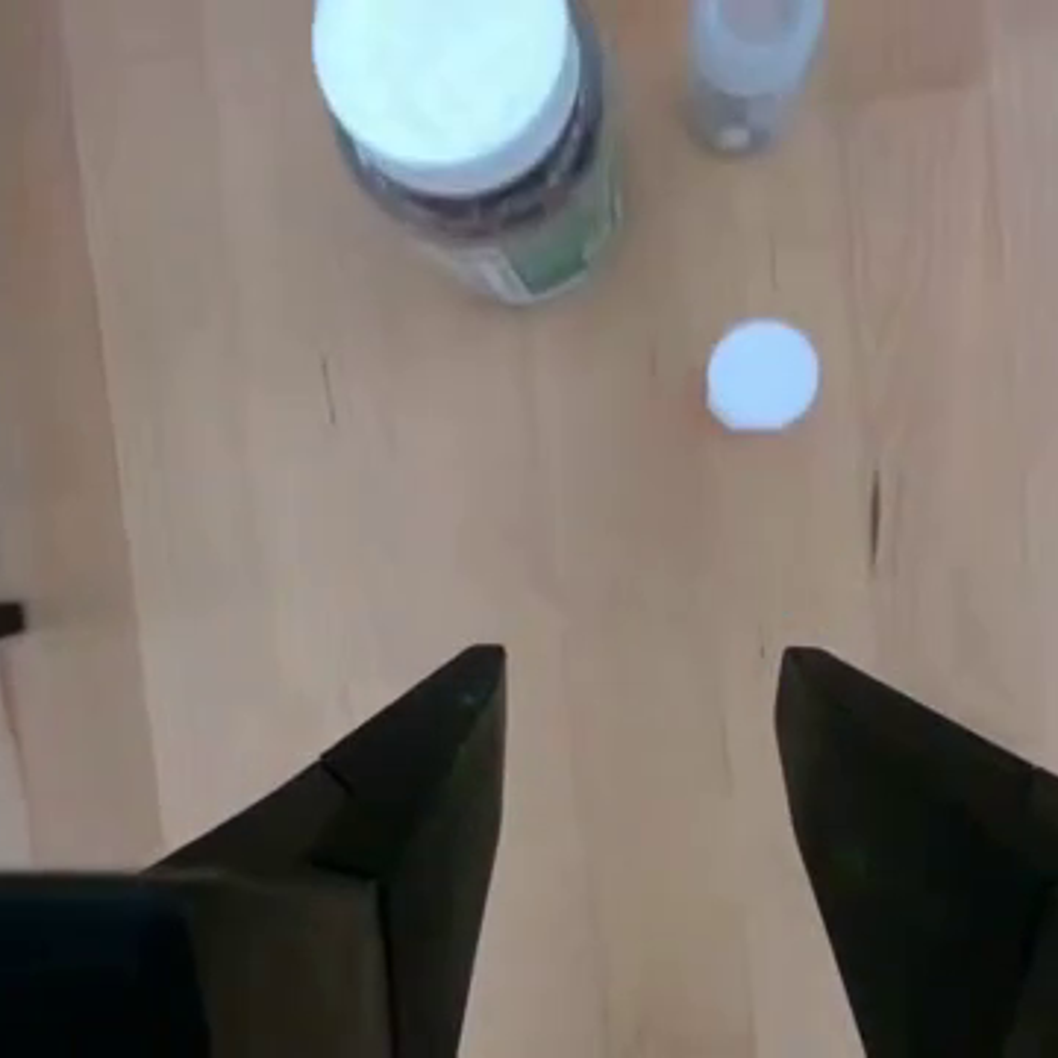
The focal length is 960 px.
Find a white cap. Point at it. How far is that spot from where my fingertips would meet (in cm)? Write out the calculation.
Where the fingertips would meet: at (643, 706), depth ≈ 11.0 cm
White cap: at (445, 72), depth ≈ 17.8 cm
Ahead = object depth − fingertip depth = 17.8 − 11.0 = 6.8 cm
Right of the fingertips ≈ -3.1 cm
Down from the fingertips ≈ -10.7 cm
Total distance = √(ahead² + right² + down²) = √(6.8² + (-3.1)² + (-10.7)²) = 13.1 cm
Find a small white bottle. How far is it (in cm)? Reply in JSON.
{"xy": [739, 104], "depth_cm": 24.6}
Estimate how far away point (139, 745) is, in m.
0.310
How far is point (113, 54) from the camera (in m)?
0.297
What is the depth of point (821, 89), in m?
0.281
